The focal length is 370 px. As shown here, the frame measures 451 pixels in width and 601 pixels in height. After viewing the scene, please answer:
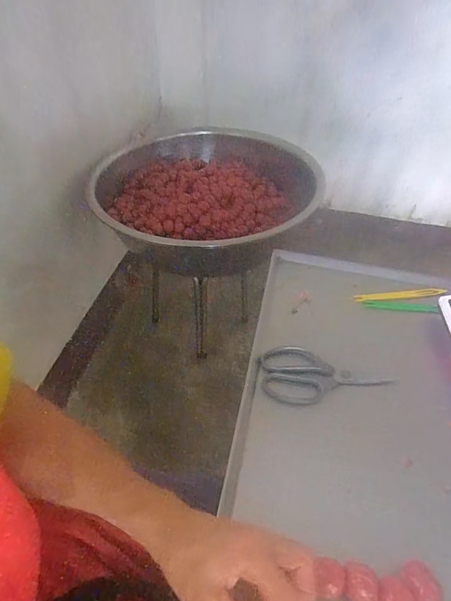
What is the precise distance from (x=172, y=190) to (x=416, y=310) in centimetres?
79.5

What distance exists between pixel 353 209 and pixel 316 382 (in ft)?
5.370

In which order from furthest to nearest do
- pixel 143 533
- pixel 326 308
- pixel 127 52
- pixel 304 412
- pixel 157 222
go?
pixel 127 52 > pixel 157 222 > pixel 326 308 > pixel 304 412 > pixel 143 533

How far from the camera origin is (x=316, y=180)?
3.756 feet

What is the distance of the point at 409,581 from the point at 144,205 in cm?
107.3

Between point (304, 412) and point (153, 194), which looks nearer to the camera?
point (304, 412)

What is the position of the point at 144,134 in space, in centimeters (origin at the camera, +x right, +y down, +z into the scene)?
(-30.9, -63.4, 141.1)

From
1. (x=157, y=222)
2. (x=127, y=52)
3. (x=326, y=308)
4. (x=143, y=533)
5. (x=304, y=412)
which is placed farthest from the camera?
(x=127, y=52)

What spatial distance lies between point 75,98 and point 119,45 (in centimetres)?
23.3

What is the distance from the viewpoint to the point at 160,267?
113.6cm

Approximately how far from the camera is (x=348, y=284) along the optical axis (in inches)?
27.16

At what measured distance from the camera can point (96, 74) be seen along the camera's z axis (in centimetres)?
125.2

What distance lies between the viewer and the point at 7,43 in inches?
36.04

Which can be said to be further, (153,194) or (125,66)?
(125,66)

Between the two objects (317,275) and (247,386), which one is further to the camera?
(317,275)

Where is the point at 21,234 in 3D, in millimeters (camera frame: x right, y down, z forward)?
(-629, -203, 1138)

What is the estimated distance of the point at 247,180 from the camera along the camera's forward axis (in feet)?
3.926

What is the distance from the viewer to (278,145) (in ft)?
4.133

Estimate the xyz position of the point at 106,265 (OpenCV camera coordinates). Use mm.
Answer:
(-381, -113, 1184)

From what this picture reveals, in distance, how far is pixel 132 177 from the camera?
3.942 feet

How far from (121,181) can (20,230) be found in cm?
34.5

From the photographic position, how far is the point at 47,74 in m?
0.997

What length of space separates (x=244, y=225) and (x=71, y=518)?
87.2cm
